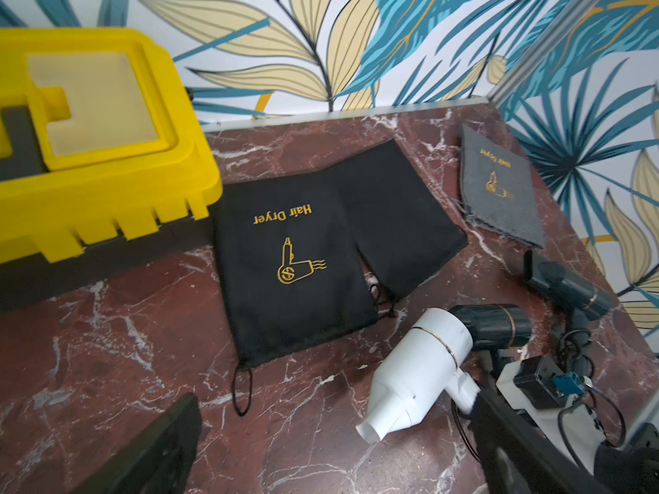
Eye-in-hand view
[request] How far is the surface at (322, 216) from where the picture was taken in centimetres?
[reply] The surface at (322, 216) sits about 44.4 centimetres away.
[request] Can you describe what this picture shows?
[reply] A reddish marble-patterned surface holds a case, fabric hair dryer bags and several hair dryers, with leaf-patterned wallpaper behind them.
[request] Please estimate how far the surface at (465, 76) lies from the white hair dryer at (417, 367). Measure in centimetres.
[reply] About 67.9 centimetres apart.
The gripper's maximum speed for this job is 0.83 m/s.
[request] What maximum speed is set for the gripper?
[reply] 0.83 m/s.
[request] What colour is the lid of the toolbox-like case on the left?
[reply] The lid of the case is yellow.
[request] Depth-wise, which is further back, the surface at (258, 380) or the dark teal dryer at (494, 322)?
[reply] The dark teal dryer at (494, 322).
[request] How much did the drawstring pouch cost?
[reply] Can't tell from the photo.
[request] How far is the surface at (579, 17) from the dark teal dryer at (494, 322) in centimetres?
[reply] About 68.7 centimetres apart.
